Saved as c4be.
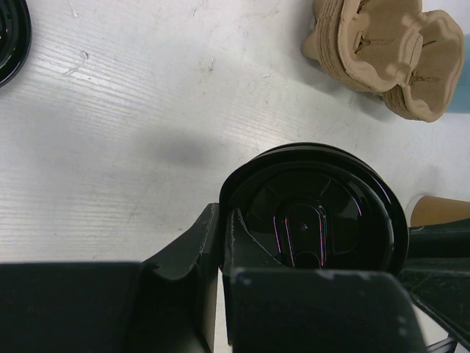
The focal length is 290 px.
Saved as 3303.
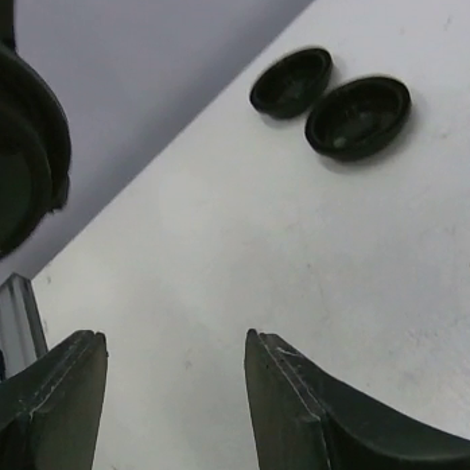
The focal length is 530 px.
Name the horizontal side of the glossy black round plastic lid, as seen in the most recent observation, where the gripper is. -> Left.
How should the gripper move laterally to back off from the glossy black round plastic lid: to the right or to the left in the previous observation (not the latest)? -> Left.
